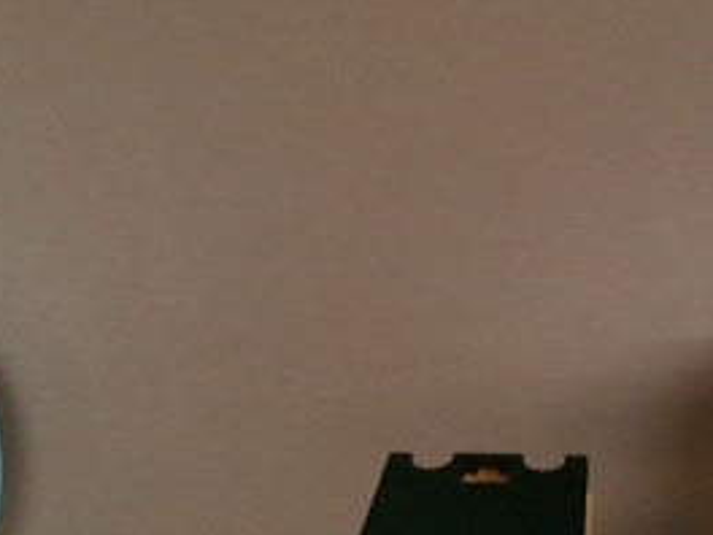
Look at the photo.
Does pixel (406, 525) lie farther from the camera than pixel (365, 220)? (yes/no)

No.

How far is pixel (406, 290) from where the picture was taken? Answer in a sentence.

Seen from the camera, pixel (406, 290) lies at a depth of 0.472 meters.

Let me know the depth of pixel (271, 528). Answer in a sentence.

From the viewpoint of this photo, pixel (271, 528) is 0.459 meters away.

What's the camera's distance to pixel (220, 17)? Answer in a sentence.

As far as I can tell, pixel (220, 17) is 0.476 meters from the camera.

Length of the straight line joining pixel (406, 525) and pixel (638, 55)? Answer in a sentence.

The segment joining pixel (406, 525) and pixel (638, 55) has a length of 0.406 meters.

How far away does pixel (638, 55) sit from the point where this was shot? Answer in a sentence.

Relative to the camera, pixel (638, 55) sits at a depth of 0.490 meters.

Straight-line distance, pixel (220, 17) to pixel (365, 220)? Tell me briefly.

distance from pixel (220, 17) to pixel (365, 220) is roughly 0.107 meters

